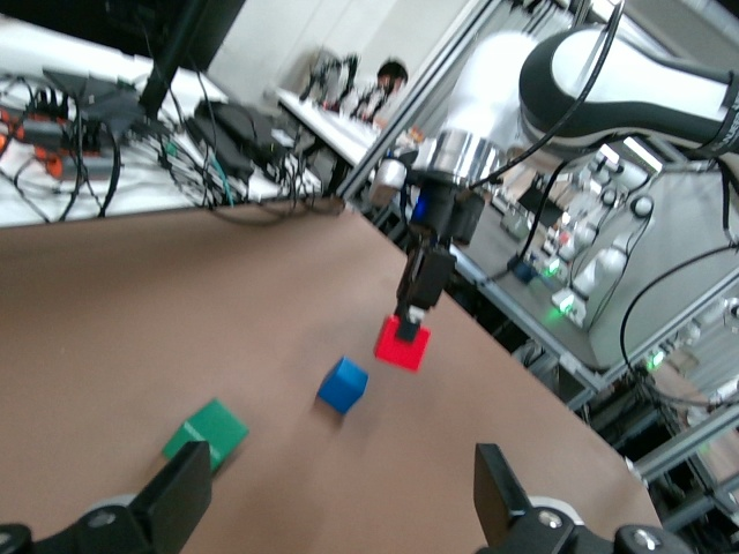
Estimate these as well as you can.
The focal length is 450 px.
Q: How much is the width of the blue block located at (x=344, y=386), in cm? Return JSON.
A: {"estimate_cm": 6.7}
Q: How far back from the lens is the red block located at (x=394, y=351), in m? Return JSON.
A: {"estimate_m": 0.542}
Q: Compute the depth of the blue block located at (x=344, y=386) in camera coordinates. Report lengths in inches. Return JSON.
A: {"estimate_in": 23.9}
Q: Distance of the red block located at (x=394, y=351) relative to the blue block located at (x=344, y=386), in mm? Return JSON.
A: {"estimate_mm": 109}
